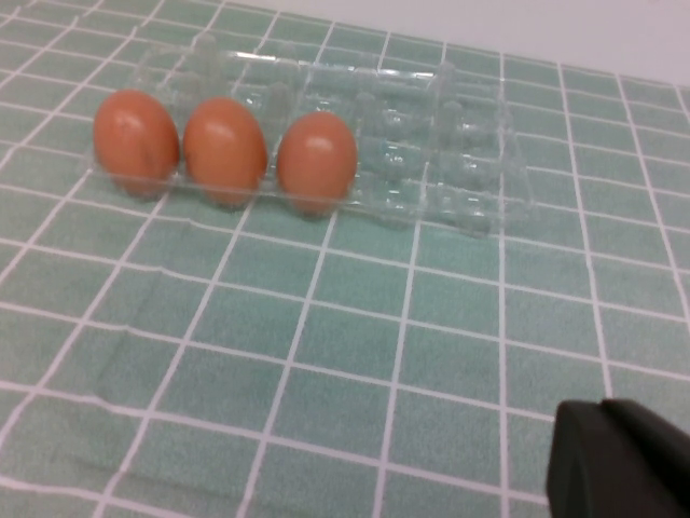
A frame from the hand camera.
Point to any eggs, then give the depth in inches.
(x=136, y=139), 12.6 inches
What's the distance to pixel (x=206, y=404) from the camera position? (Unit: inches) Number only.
10.6
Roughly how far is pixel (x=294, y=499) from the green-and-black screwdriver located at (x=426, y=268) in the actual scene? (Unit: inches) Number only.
Not in the image.
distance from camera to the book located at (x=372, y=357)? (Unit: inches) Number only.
Not in this picture.
